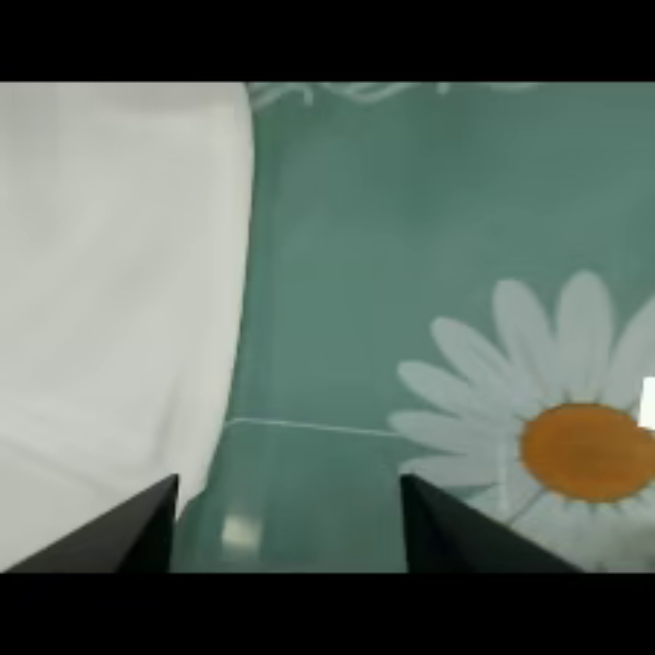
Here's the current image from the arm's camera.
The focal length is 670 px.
Question: What's the front-to-back distance from the point at x=250, y=293 to the point at x=270, y=527, relative to the camera? In millimetres, please. Number only.
Answer: 62

Question: how far away is the point at x=358, y=393 from the camera in this shot
In millimetres, please. Number only.
Answer: 230

Question: Farther one, the point at x=97, y=147 or the point at x=115, y=404?
Answer: point at x=115, y=404

Question: If I'm looking through this camera, how far away is the point at x=159, y=220? In millimetres, please. Number only.
Answer: 223

